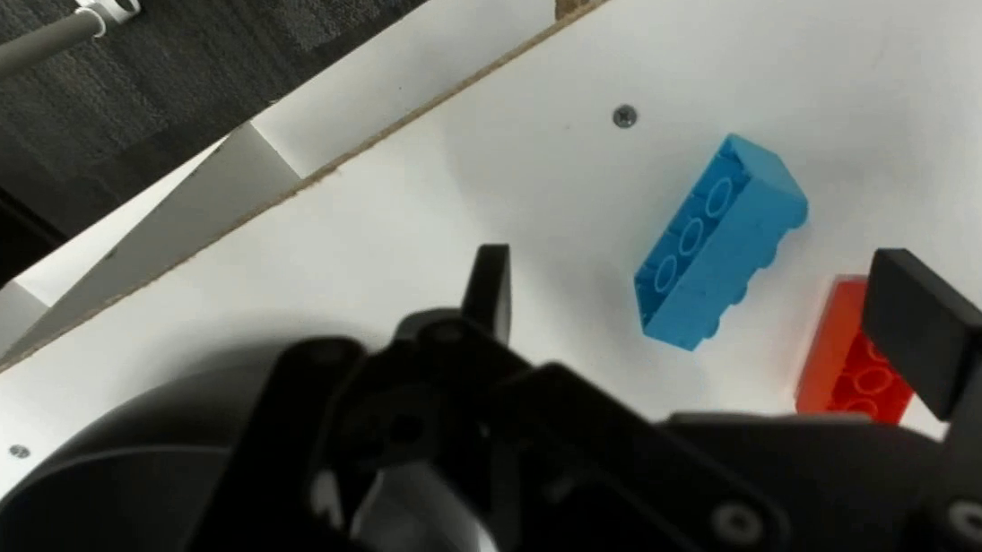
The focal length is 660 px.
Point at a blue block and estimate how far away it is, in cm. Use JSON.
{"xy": [728, 256], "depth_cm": 19.8}
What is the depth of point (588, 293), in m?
0.244
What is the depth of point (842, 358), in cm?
22.7
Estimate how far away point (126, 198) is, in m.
1.177
